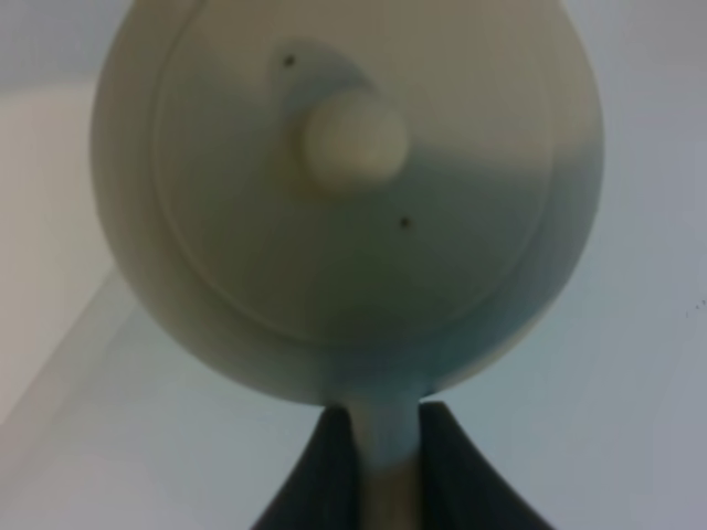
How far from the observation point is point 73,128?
263 millimetres

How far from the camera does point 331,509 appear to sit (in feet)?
0.28

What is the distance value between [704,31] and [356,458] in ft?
0.89

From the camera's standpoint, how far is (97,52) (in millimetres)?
241

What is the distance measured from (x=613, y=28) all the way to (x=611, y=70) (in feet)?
0.06

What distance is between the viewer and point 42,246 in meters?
0.29

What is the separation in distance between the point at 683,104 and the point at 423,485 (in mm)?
253

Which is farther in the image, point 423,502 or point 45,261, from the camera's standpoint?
point 45,261

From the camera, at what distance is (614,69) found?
289 mm

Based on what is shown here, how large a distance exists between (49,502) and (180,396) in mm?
116

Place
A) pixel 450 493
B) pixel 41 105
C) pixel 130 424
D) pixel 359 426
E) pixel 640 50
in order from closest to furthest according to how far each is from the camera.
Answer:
pixel 450 493 → pixel 359 426 → pixel 41 105 → pixel 640 50 → pixel 130 424

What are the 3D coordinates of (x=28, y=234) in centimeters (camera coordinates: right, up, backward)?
(-13.5, 1.4, -28.1)

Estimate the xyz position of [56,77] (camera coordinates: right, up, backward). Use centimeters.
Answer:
(-10.3, 6.6, -23.4)

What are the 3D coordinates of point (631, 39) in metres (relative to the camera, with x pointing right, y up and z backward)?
(0.120, 0.098, -0.289)

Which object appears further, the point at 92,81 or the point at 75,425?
the point at 75,425

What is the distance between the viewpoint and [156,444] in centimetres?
34.9

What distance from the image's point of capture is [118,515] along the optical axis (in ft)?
1.22

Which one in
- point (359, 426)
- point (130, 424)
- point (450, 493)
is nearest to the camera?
point (450, 493)

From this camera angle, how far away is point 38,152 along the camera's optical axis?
0.26 meters

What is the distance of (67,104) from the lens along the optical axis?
24.9cm

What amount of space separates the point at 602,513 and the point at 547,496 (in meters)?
0.03

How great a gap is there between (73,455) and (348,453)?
308 millimetres

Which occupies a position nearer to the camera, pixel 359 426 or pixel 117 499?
pixel 359 426
